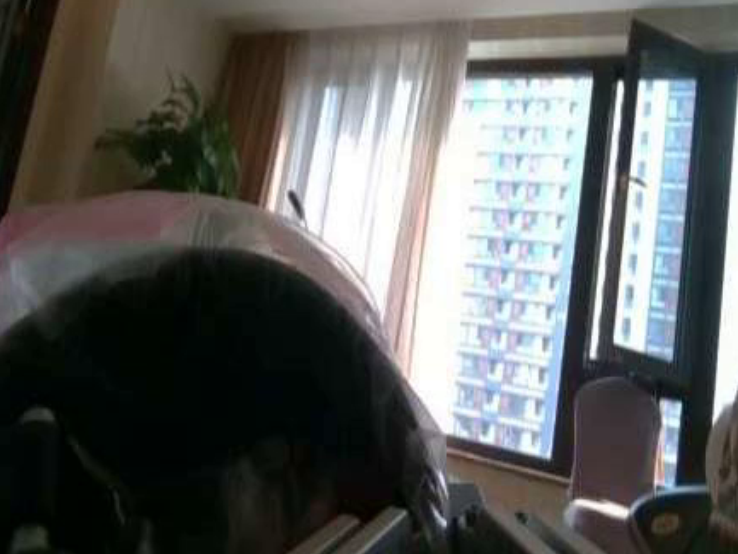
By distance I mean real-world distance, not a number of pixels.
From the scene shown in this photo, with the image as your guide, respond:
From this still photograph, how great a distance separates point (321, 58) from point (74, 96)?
4.796 ft

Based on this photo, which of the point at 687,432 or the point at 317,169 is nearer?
the point at 687,432

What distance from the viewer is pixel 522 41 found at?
317.5cm

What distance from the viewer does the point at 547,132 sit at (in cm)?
322.2

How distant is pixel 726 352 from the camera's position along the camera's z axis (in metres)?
2.62

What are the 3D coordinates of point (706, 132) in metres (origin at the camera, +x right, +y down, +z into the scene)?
(1.786, -0.575, 2.866)

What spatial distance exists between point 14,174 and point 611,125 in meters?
3.25

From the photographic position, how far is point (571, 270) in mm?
3014

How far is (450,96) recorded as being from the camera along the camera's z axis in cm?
324.0

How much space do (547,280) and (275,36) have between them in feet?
7.07

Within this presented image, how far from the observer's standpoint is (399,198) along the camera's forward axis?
10.702 ft

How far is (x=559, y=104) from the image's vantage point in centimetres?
323.0

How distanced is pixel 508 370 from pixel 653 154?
3.765 feet

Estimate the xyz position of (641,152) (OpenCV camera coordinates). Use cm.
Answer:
(140.7, -48.0, 281.2)

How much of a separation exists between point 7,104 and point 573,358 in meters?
3.19

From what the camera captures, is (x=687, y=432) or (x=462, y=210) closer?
(x=687, y=432)

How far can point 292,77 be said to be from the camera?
3738 mm

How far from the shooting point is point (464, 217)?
3.31 metres

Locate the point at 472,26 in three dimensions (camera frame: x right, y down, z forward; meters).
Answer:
(0.612, -1.097, 3.283)

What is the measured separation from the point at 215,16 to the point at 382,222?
1.58m
